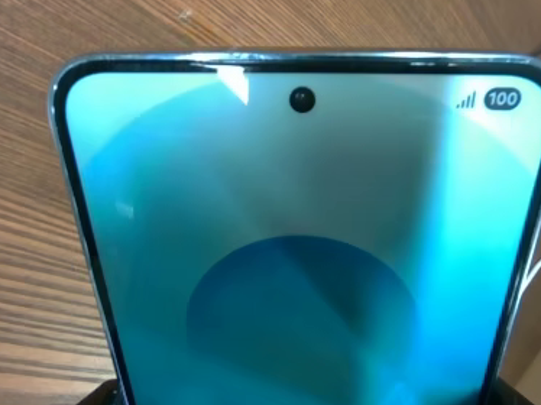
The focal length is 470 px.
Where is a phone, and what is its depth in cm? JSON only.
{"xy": [307, 187], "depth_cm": 7.0}
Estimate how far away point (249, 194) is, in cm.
7.1
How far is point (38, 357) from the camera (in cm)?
31.0
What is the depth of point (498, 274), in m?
0.075
